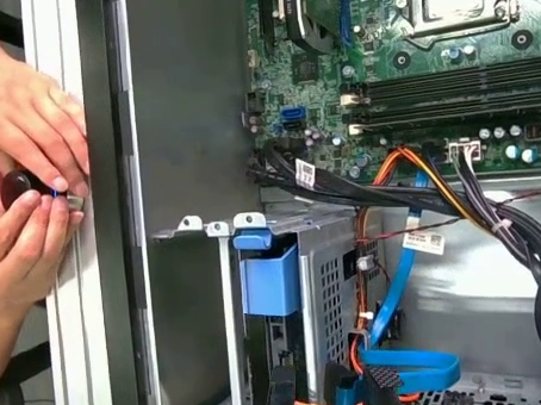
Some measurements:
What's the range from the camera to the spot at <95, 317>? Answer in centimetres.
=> Approx. 50.7 cm
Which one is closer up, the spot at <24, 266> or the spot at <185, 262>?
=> The spot at <185, 262>
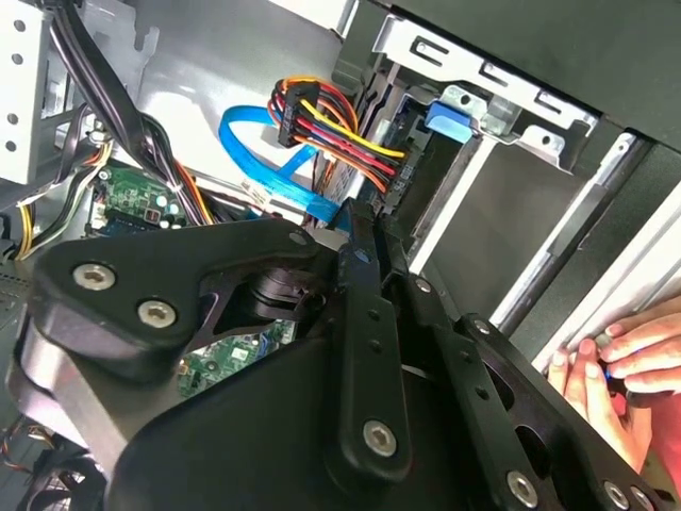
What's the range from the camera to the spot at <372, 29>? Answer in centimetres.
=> Approx. 12.9 cm
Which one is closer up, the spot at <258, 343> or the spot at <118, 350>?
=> The spot at <118, 350>
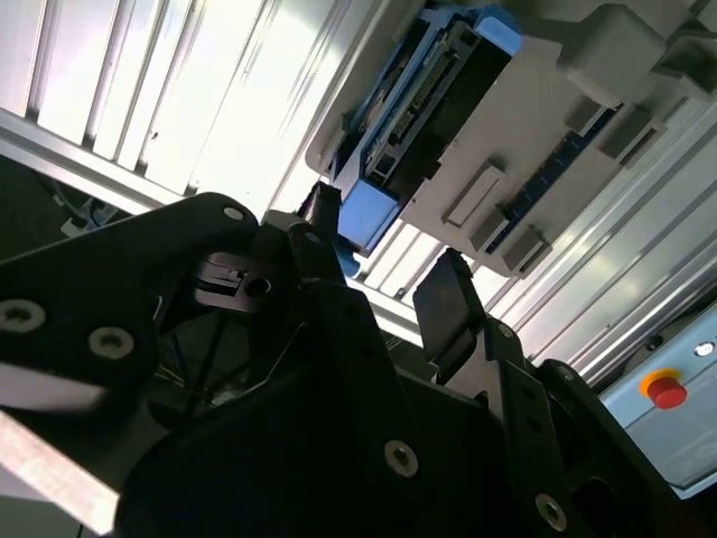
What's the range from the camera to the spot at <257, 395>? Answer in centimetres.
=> Approx. 7.6 cm
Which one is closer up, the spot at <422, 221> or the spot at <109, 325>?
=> The spot at <109, 325>
